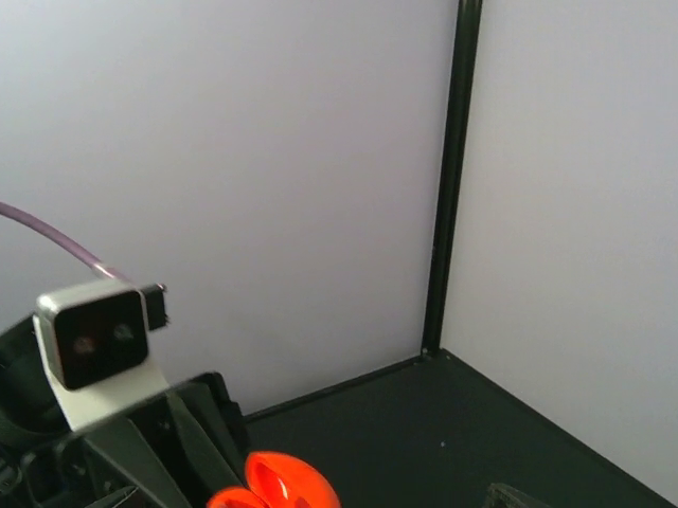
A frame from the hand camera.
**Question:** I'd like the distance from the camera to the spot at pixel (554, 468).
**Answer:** 70.2 cm

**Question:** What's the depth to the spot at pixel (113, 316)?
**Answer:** 19.9 cm

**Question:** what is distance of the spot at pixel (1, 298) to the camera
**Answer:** 56.0 cm

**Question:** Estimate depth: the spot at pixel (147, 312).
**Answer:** 22.0 cm

